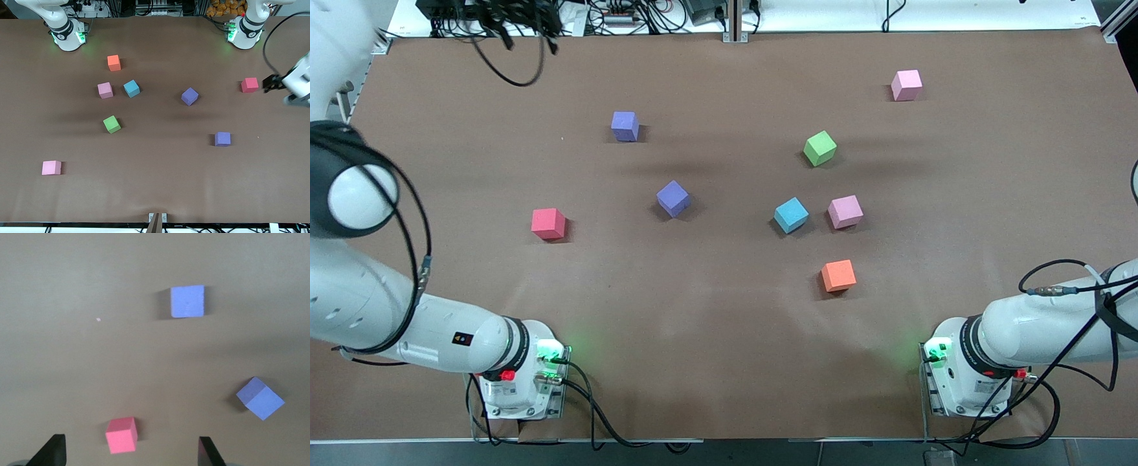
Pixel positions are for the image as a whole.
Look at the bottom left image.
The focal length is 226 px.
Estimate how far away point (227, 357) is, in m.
0.520
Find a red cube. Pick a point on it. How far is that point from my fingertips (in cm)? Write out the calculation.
Where the fingertips would meet: pixel (132, 447), depth: about 16.4 cm
Red cube: pixel (122, 434), depth: about 51.9 cm
Forward = object depth - fingertip depth = 51.9 - 16.4 = 35.5 cm
Right of the fingertips: about -4.5 cm
Down from the fingertips: about 10.4 cm
Straight-line distance = sqrt(forward^2 + right^2 + down^2) = sqrt(35.5^2 + (-4.5)^2 + 10.4^2) = 37.3 cm
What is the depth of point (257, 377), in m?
0.530
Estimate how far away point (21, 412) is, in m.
0.584
